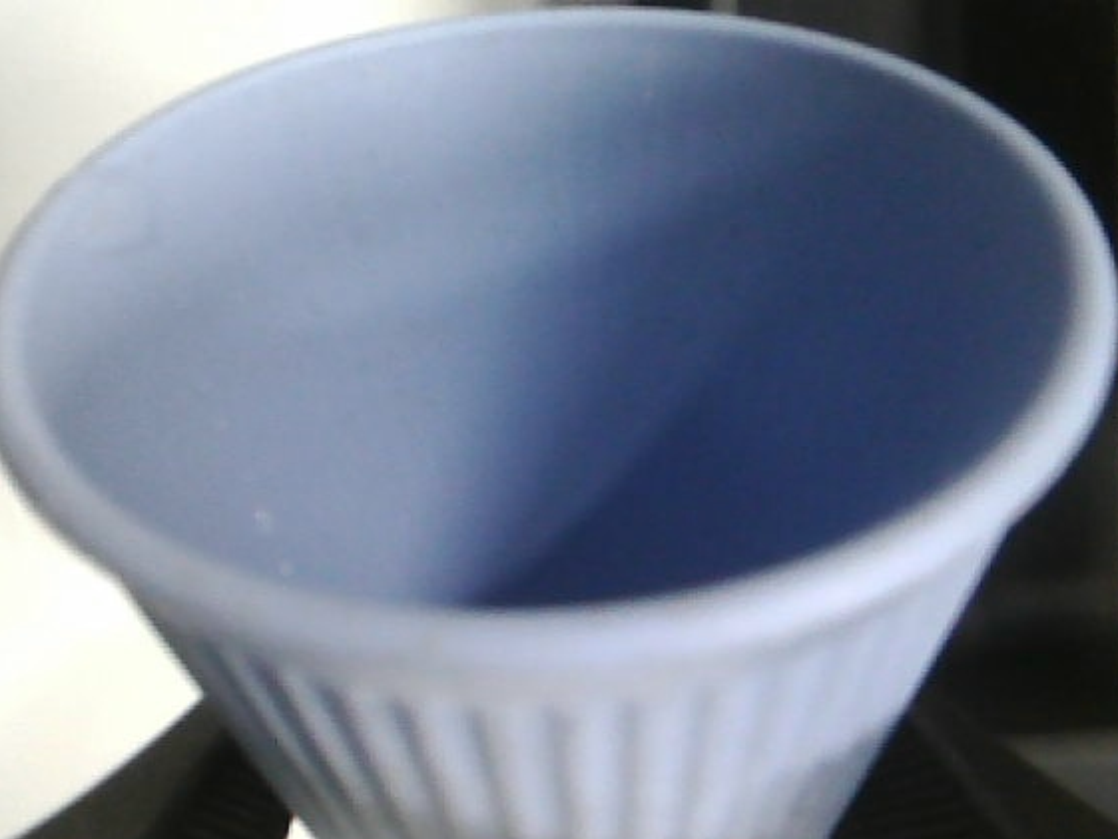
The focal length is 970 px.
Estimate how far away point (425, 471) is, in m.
0.131
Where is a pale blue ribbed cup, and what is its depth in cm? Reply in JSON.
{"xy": [559, 403], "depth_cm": 13.4}
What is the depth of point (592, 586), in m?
0.148
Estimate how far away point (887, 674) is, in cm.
6.9
